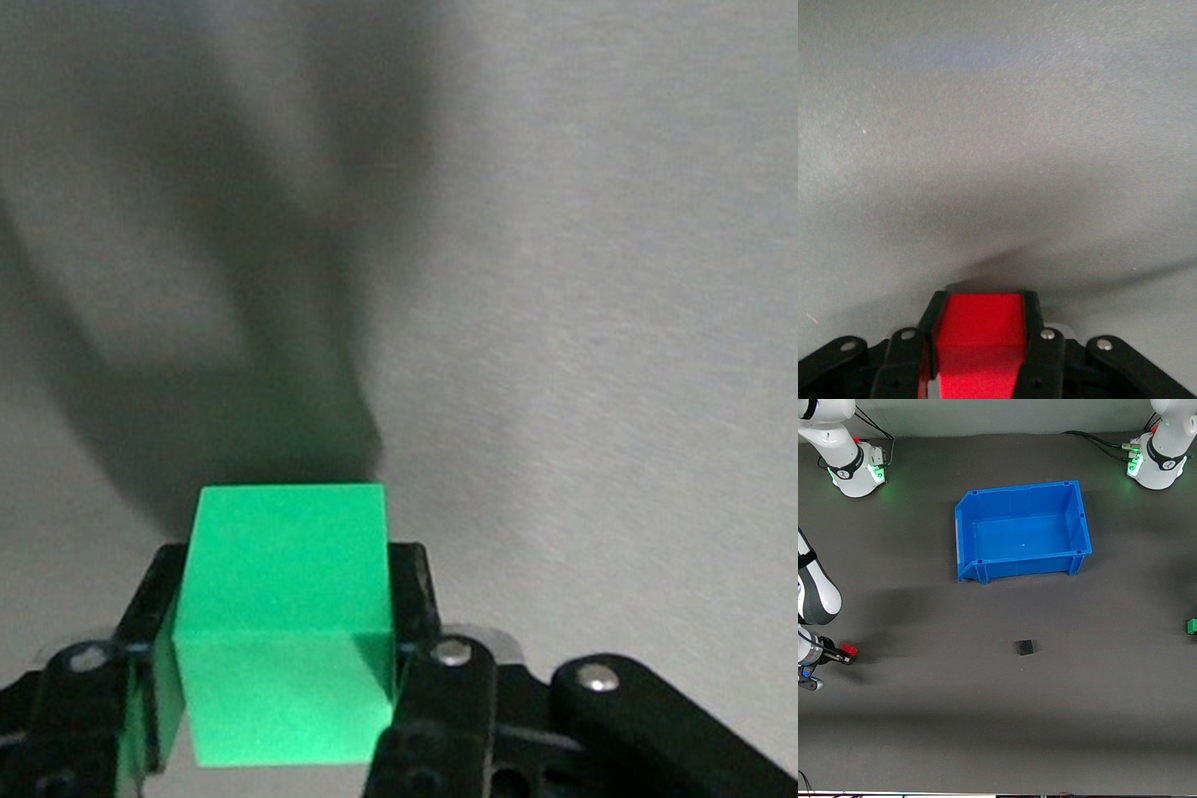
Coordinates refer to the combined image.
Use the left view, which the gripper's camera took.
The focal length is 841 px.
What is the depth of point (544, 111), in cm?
12.9
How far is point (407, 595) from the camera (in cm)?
13.7
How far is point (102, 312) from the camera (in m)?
0.145
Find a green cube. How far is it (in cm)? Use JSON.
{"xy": [284, 617], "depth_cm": 13.5}
